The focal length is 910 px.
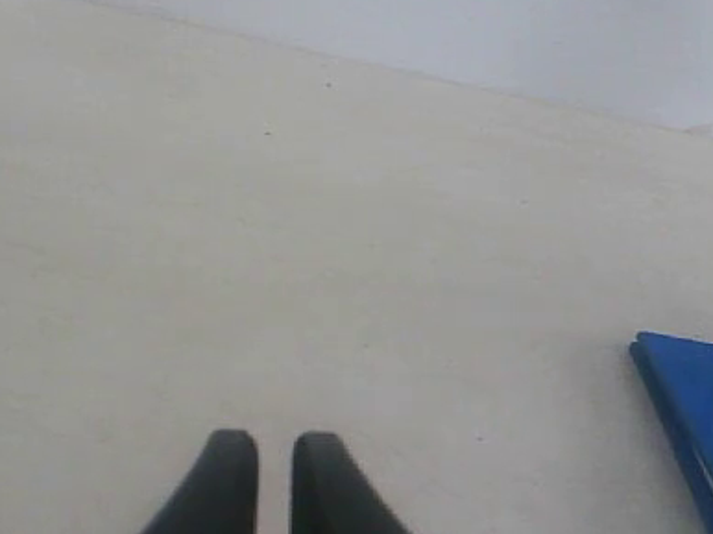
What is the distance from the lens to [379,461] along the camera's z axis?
344 millimetres

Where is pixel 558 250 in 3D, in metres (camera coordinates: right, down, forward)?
(0.109, -0.009, 0.504)

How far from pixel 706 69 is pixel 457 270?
1.040 ft

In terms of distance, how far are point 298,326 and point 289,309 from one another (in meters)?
0.01

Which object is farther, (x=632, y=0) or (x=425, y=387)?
(x=632, y=0)

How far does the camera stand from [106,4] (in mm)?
614

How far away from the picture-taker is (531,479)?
359 mm

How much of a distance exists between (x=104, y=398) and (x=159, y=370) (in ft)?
0.09

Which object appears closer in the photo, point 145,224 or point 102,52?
point 145,224

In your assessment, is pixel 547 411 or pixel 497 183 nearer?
pixel 547 411

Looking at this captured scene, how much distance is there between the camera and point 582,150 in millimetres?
619

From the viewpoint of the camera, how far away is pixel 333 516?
3.55 inches

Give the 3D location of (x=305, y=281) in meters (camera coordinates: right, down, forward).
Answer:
(-0.024, 0.007, 0.423)

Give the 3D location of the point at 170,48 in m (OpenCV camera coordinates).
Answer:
(-0.120, -0.141, 0.586)

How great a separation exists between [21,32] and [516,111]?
1.085 ft

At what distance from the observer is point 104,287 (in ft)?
1.25

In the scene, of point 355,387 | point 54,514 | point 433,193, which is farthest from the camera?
point 433,193

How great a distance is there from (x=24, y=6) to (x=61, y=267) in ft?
0.89

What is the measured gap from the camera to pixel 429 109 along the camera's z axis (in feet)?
2.00

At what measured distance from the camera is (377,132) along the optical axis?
566 mm

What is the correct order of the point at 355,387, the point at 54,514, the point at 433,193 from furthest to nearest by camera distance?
the point at 433,193 > the point at 355,387 > the point at 54,514

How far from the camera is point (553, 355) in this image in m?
0.43

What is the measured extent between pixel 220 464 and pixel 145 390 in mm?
248
